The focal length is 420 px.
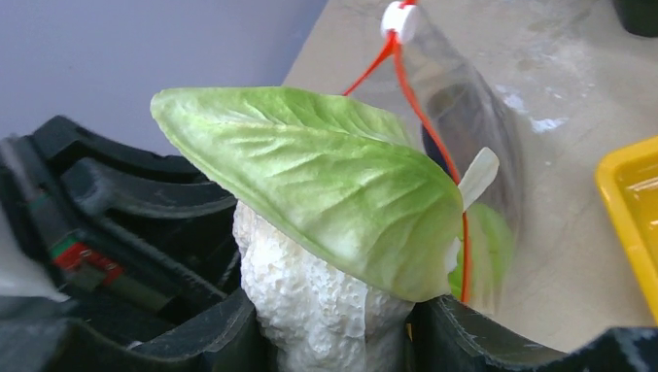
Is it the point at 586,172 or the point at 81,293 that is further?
the point at 586,172

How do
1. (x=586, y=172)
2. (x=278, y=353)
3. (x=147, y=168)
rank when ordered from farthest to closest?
(x=586, y=172)
(x=147, y=168)
(x=278, y=353)

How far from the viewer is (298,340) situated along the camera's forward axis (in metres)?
0.10

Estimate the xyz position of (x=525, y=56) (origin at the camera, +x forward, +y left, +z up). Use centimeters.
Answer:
(38.0, -18.3, 12.1)

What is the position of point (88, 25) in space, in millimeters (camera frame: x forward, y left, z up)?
(422, 237, 158)

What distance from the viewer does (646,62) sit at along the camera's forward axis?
321 millimetres

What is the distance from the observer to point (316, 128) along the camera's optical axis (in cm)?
9.5

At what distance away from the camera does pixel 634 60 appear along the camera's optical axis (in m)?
0.33

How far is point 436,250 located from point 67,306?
0.11 meters

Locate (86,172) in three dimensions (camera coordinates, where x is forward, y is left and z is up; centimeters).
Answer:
(13.2, 7.4, 0.4)

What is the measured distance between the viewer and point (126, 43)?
45.3 centimetres

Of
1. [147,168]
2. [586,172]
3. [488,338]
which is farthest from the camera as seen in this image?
[586,172]

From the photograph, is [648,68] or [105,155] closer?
[105,155]

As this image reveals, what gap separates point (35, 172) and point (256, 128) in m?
0.09

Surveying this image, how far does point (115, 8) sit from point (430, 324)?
0.46 metres

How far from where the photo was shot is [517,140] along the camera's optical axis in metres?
0.37

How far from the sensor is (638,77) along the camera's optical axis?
1.059 ft

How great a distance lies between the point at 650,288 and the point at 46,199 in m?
0.31

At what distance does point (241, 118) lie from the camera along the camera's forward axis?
3.68 inches

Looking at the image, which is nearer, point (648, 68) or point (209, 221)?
point (209, 221)

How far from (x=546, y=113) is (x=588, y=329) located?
0.18 metres

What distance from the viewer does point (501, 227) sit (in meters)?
0.30

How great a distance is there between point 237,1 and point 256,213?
47.3 centimetres
